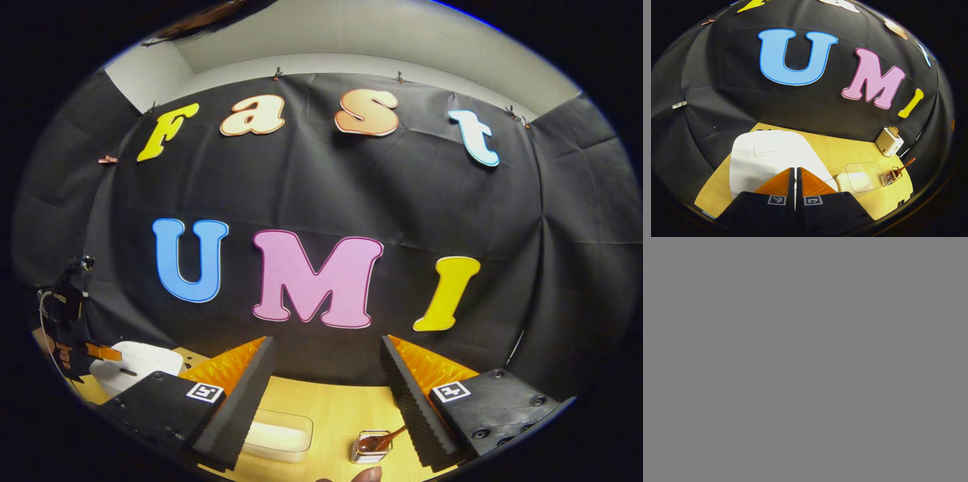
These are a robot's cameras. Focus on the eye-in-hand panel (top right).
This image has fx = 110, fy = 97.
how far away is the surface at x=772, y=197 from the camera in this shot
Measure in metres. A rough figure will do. around 0.06 m
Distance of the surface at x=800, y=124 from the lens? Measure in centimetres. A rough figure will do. around 63 cm
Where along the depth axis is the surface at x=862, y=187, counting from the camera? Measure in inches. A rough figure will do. around 13 in
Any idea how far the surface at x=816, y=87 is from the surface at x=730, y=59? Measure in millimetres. around 465 mm
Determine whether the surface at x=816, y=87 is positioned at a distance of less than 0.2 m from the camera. no
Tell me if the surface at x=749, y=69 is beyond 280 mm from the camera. yes
